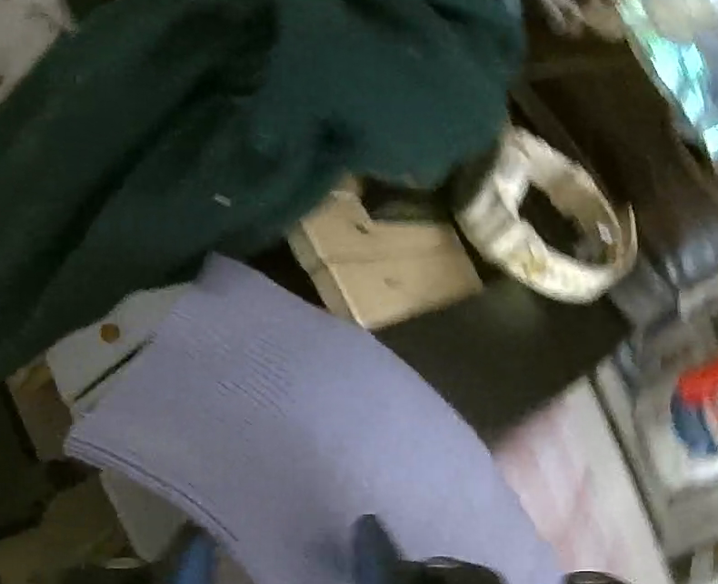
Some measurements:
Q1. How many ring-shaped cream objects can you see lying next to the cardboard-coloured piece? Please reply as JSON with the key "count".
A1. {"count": 1}

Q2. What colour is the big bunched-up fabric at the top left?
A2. Dark green

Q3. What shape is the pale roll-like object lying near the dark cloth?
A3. It is a ring with an open hole through the middle.

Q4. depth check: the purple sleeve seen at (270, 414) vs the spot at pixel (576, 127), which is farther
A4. The spot at pixel (576, 127)

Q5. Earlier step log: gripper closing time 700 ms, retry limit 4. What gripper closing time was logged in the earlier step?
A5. 700 ms

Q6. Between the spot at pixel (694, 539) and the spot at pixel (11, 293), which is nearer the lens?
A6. The spot at pixel (11, 293)

